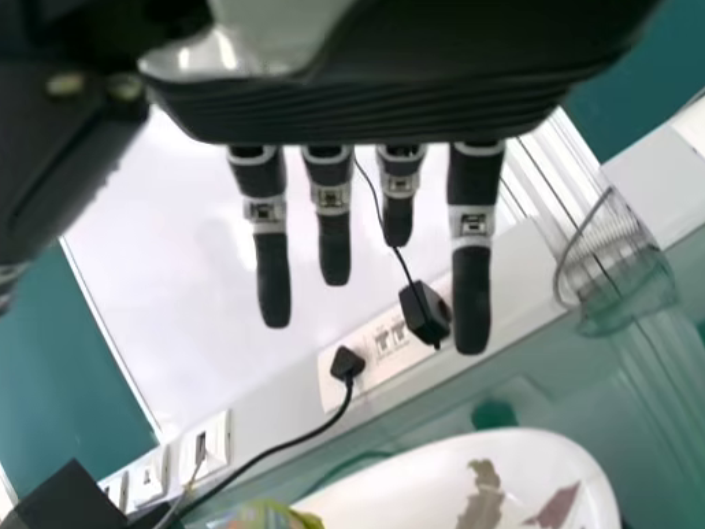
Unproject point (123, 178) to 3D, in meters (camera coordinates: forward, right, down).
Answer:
(0.772, -0.363, -0.138)

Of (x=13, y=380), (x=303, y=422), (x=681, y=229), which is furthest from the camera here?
(x=13, y=380)

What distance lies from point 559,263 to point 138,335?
0.632 metres

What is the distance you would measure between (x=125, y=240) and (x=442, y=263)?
50.6cm

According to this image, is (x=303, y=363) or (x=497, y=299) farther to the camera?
(x=303, y=363)

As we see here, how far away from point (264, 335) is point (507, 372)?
1.189ft

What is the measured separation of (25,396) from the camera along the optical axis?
3.102 ft

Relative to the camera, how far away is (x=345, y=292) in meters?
0.634

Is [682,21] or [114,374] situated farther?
[114,374]

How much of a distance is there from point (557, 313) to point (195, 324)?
0.506 m

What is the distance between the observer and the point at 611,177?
1.601 ft

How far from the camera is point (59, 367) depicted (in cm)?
88.1

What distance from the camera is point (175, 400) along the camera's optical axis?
759mm

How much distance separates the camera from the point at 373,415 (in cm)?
53.1

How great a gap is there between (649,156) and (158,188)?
653 millimetres

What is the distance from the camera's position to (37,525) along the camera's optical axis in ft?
1.504

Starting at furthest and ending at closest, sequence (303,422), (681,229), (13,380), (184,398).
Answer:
(13,380)
(184,398)
(303,422)
(681,229)

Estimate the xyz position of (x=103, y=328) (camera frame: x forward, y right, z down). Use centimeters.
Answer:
(81.5, -42.3, 10.6)

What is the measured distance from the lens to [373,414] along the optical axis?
1.744 ft

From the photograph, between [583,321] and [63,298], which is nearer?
[583,321]

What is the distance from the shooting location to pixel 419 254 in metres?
0.597

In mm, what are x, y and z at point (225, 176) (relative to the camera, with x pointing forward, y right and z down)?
(695, -176, -122)

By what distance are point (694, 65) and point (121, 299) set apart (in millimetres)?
853
